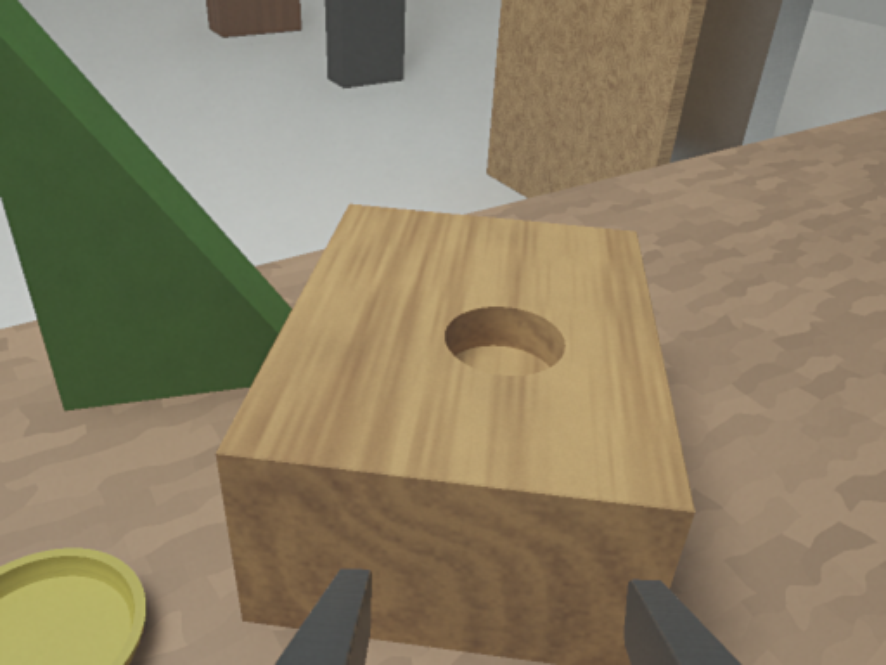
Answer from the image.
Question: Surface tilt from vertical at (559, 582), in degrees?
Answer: 0 degrees

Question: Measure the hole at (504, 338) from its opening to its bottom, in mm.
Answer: 16 mm

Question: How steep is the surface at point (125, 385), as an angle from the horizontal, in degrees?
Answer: 90 degrees

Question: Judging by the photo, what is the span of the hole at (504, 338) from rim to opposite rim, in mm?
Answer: 39 mm

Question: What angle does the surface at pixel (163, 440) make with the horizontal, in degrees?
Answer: 0 degrees

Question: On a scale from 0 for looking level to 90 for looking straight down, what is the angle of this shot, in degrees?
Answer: 34 degrees

